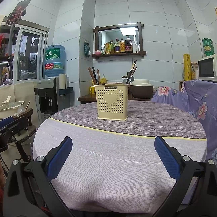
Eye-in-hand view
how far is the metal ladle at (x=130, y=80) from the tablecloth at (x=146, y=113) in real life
about 7.7in
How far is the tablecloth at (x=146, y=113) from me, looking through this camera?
about 19.8in
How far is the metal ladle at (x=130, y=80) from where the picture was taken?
about 17.0in
